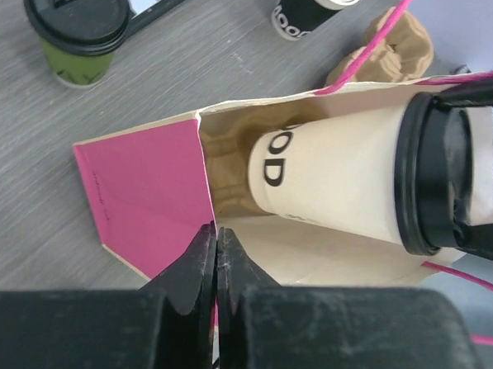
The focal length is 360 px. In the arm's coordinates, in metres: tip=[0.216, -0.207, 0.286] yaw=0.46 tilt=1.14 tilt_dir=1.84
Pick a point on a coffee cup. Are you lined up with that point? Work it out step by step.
Coffee cup: at (78, 17)
Where the gripper would land, going straight down: (126, 258)
Error right in the picture ≈ -0.068 m
Error up in the picture ≈ 0.197 m
Picture right, in the arm's axes = (cos(yaw), sin(yaw)) = (cos(0.46), sin(0.46)) = (0.896, 0.444)
Picture up, in the arm's axes = (-sin(yaw), cos(yaw)) = (-0.444, 0.896)
Move = error right × picture right + error up × picture up = -0.068 × (0.896, 0.444) + 0.197 × (-0.444, 0.896) = (-0.148, 0.146) m
New position = tip + move = (0.216, -0.207) + (-0.148, 0.146) = (0.068, -0.061) m
Distance to move = √((-0.148)² + 0.146²) = 0.208 m
Lined up (within 0.02 m)? 0.208 ≥ 0.02, so no
